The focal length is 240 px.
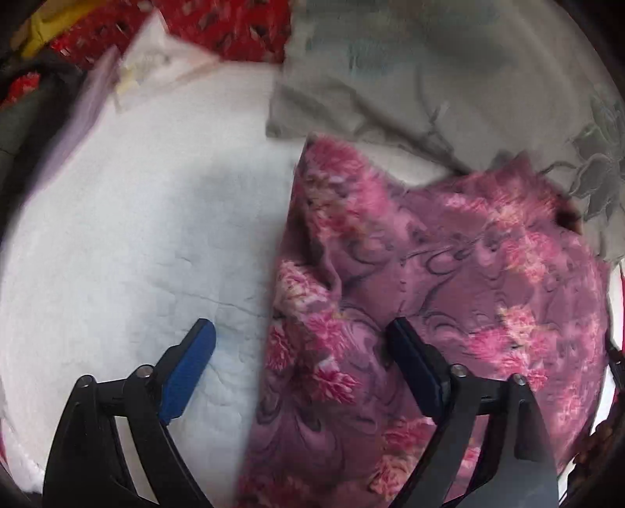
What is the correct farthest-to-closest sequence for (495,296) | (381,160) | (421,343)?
(381,160) → (495,296) → (421,343)

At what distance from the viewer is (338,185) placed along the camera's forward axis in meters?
0.097

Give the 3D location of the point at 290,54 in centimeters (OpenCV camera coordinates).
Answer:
(-1.1, -16.3, 14.2)

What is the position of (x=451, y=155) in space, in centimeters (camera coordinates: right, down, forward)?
(11.1, -7.7, 14.6)

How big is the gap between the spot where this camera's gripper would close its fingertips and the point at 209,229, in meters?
0.074

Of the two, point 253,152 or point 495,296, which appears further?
point 253,152

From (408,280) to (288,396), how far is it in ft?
0.251

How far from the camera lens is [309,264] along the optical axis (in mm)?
99

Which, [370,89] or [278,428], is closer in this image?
[278,428]

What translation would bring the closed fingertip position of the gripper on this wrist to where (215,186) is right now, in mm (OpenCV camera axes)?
(-57, -80, 12)

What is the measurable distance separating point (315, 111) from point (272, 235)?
0.101 meters

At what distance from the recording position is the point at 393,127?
146 mm

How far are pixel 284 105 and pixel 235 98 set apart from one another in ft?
0.192

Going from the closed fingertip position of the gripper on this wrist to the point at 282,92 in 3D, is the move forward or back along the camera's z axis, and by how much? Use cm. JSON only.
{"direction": "forward", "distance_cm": 3.0}

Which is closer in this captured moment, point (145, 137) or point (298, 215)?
point (298, 215)

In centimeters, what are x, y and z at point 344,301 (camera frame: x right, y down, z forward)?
(1.7, 1.8, 9.9)

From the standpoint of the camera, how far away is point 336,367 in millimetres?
83

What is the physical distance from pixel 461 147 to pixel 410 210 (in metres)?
0.085

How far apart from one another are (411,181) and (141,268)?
18.4 centimetres

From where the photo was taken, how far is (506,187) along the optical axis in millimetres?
117

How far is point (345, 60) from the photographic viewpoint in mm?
123

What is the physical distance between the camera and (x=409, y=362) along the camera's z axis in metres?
0.084

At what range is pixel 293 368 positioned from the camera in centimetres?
9.3

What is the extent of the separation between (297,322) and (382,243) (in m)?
0.050

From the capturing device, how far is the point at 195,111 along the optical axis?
17.5 centimetres

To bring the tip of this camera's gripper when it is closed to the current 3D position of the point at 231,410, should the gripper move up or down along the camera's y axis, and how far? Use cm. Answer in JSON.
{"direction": "down", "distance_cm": 4.0}

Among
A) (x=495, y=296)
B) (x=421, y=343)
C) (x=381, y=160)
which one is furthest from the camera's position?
(x=381, y=160)
